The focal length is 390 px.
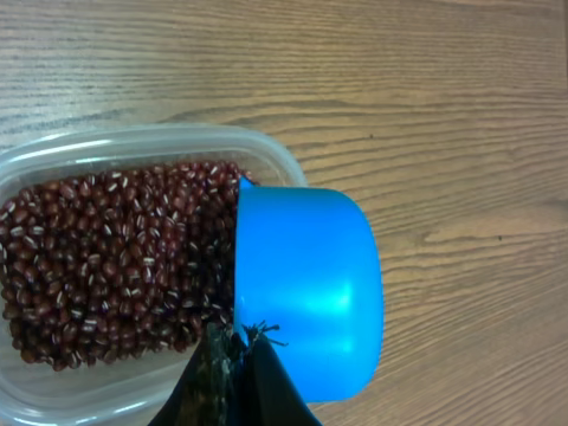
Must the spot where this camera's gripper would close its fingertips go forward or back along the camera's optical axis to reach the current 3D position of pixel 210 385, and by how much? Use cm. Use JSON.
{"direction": "back", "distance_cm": 3.0}

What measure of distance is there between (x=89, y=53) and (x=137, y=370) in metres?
0.171

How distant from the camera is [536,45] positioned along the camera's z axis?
42.6 centimetres

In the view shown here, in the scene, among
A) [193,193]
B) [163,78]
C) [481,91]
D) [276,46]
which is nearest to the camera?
[193,193]

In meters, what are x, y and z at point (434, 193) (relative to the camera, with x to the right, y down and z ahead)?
(0.132, -0.017, 0.353)

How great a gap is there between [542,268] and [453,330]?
15.1 centimetres

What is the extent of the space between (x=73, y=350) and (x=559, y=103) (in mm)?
521

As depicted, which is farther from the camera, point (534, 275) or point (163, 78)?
point (534, 275)

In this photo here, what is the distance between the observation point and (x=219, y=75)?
24.5 cm

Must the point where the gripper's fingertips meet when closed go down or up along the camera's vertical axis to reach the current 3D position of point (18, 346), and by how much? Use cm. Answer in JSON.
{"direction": "down", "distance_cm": 2.4}

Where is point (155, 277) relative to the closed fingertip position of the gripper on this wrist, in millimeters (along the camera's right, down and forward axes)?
(-51, -4, 83)

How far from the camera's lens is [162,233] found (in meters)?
0.183

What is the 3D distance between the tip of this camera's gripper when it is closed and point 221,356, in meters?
0.021

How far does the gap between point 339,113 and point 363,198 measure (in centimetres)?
6.9

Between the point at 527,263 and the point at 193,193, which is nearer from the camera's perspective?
the point at 193,193

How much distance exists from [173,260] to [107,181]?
5.0 centimetres

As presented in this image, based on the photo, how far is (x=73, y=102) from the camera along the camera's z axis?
0.201 m

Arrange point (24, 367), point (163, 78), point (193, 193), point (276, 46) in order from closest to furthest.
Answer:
point (24, 367) → point (193, 193) → point (163, 78) → point (276, 46)

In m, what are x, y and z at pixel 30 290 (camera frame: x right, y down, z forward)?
(-0.112, 0.034, 0.159)

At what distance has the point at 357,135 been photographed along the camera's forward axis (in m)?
0.306

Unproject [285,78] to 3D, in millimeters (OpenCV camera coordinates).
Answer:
(1, -94, 271)

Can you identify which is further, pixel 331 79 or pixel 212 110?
pixel 331 79

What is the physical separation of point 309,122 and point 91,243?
0.174m

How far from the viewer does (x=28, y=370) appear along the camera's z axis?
0.502ft

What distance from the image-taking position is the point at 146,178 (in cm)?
18.5

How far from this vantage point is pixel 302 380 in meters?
0.117

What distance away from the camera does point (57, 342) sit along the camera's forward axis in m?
0.164
